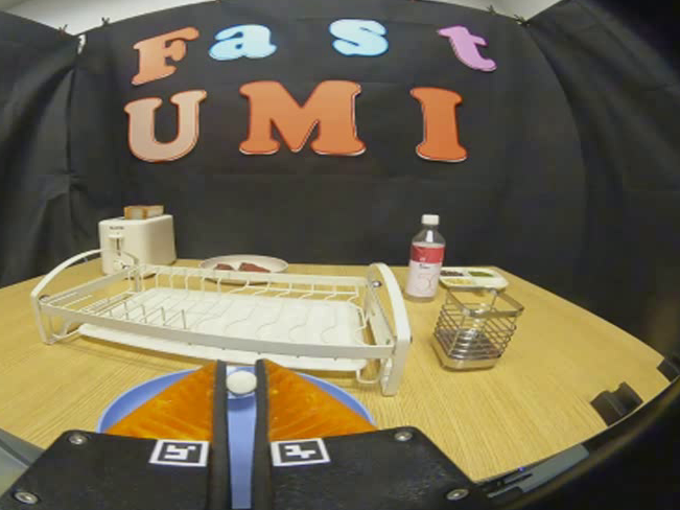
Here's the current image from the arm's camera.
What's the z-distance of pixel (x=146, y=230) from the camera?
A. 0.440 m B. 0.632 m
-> B.
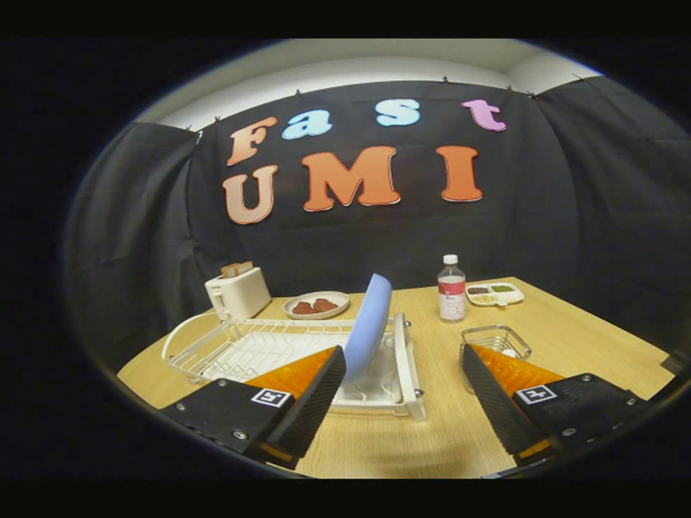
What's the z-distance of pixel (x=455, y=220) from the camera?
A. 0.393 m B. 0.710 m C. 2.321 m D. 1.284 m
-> B.
